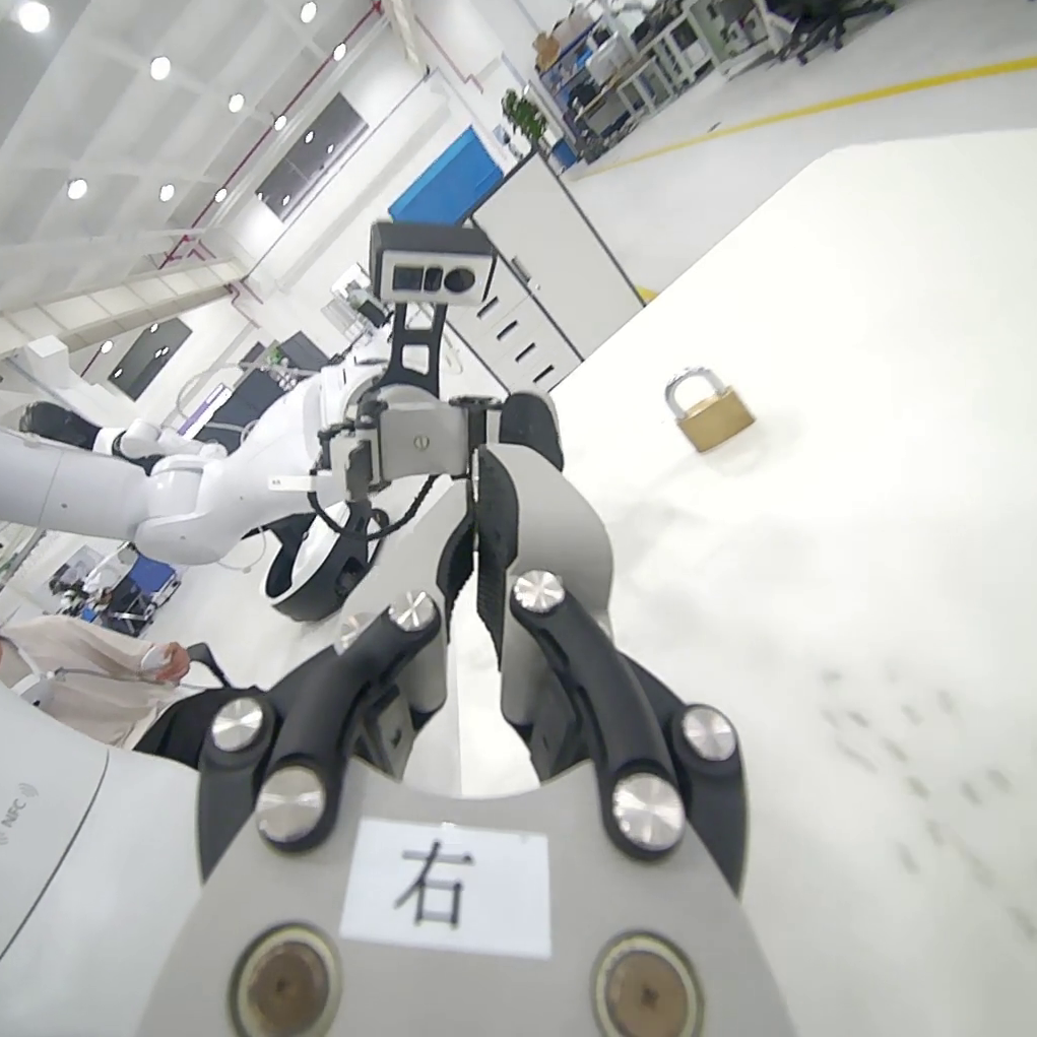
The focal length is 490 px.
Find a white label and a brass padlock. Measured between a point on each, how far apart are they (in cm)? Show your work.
White label: at (426, 886), depth ≈ 5.0 cm
Brass padlock: at (718, 416), depth ≈ 33.7 cm
Gap in the image plane ≈ 20.6 cm
Depth gap = 33.7 - 5.0 = 28.7 cm
Total distance = sqrt(gap in the image plane^2 + depth gap^2) = sqrt(20.6^2 + 28.7^2) = 35.3 cm
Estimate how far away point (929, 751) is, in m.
0.159
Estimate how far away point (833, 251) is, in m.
0.391
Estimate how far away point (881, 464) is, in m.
0.245
